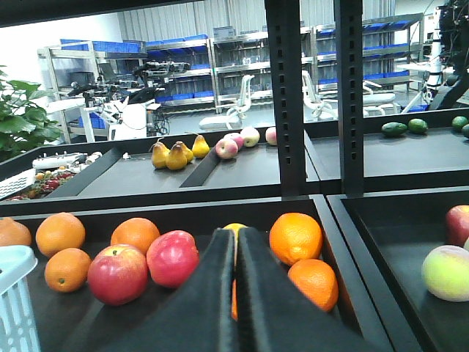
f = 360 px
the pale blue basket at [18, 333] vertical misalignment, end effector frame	9.8 in down
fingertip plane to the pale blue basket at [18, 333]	8.4 in
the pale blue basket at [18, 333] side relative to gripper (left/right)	Left
